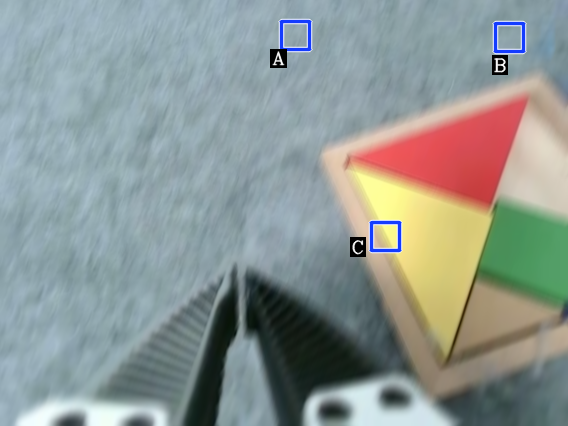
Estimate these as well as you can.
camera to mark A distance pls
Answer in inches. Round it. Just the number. 10
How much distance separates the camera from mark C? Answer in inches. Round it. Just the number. 7
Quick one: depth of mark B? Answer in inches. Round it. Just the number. 9
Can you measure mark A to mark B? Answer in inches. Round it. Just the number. 5
